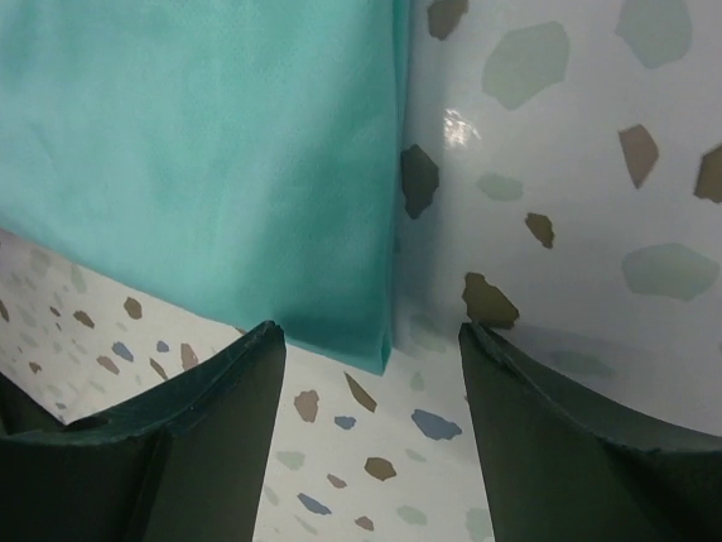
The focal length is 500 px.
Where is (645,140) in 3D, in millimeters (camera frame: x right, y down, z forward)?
(62, -28, 105)

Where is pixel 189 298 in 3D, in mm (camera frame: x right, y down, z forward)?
(-59, 10, 172)

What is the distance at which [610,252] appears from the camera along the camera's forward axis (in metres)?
0.119

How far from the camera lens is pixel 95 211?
177mm

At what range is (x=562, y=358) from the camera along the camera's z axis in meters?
0.138

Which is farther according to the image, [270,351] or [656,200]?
[270,351]

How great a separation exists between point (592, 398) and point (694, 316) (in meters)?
0.050

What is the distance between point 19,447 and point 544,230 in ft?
0.377

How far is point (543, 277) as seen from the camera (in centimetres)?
13.1

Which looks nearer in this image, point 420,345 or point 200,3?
point 200,3

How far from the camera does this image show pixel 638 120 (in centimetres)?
10.4

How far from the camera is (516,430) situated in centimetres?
9.2

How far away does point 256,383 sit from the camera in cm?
11.5

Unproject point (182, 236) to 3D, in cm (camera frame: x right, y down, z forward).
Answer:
(-5.7, -1.1, 16.0)

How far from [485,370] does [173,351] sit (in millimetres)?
180

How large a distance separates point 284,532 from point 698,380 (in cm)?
22.9

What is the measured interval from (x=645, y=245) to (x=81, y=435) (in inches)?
4.62

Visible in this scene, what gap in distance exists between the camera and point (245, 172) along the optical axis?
13.9 cm

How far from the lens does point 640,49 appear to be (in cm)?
9.9

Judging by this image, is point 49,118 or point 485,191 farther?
point 49,118

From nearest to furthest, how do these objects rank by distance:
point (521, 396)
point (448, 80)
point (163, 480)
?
point (163, 480), point (521, 396), point (448, 80)

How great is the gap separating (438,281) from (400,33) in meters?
0.069

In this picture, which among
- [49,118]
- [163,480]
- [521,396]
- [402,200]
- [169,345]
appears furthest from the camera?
[169,345]
